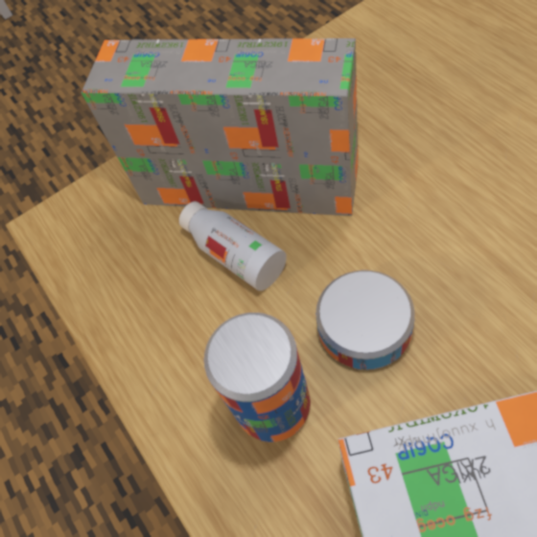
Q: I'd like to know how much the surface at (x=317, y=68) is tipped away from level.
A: About 0°.
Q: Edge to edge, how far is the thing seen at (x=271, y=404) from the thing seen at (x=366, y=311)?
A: About 33 millimeters.
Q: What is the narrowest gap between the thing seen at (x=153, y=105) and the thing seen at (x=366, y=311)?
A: About 81 millimeters.
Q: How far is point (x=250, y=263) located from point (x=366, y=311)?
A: About 115 millimeters.
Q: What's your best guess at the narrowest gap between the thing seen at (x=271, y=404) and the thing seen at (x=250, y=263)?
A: About 73 millimeters.
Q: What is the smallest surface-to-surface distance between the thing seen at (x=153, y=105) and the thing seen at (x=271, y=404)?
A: About 170 millimeters.
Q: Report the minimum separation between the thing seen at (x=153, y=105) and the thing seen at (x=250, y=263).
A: About 12 millimeters.
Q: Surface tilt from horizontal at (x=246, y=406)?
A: About 90°.
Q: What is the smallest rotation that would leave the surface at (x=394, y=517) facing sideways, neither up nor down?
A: About 90°.
